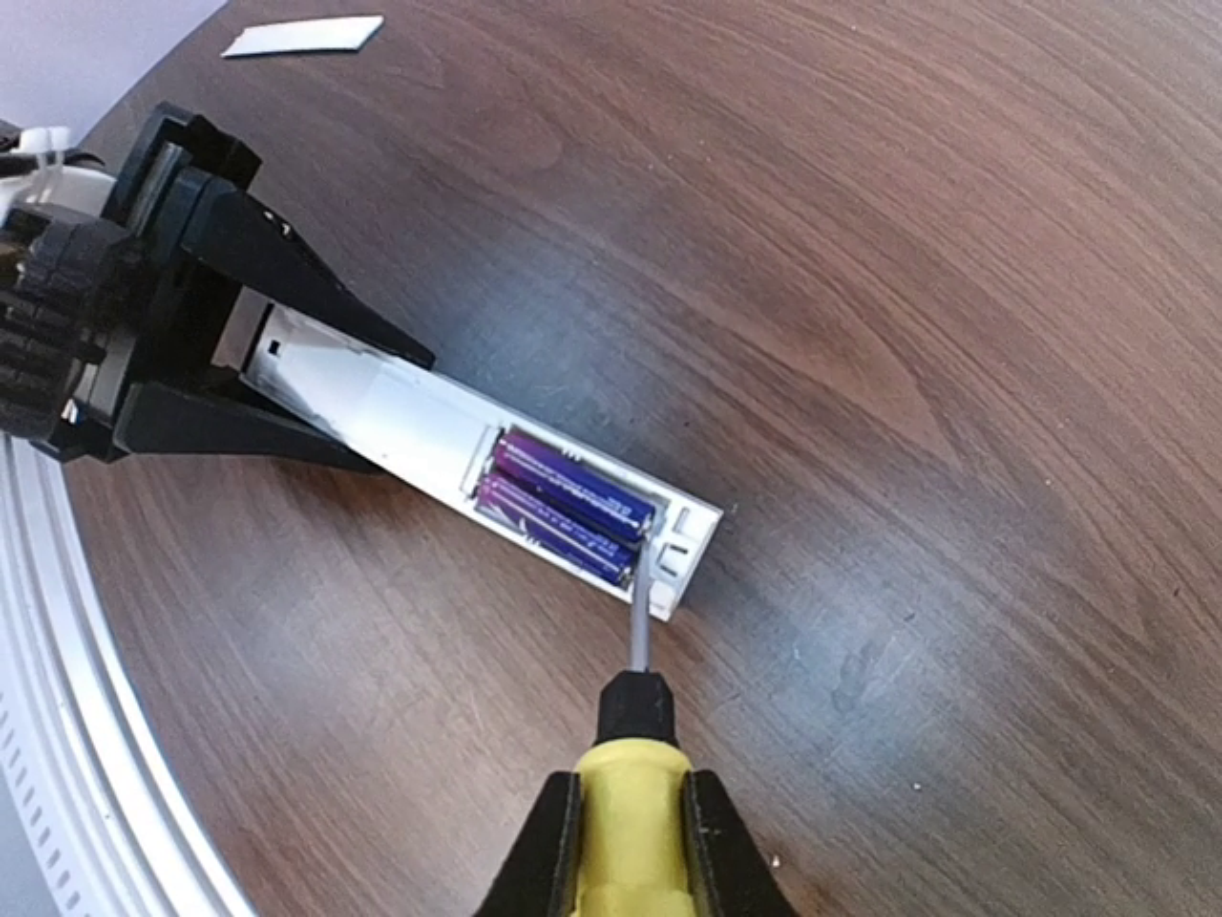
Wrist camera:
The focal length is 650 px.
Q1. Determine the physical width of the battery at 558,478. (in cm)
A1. 1.2 centimetres

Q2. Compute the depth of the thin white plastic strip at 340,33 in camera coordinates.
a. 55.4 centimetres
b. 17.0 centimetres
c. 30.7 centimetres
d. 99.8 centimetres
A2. c.

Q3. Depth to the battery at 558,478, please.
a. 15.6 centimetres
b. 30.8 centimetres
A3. a.

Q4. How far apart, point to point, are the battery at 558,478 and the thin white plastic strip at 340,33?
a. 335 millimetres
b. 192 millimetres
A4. a.

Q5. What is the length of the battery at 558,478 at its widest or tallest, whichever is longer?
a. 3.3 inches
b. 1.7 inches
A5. b.

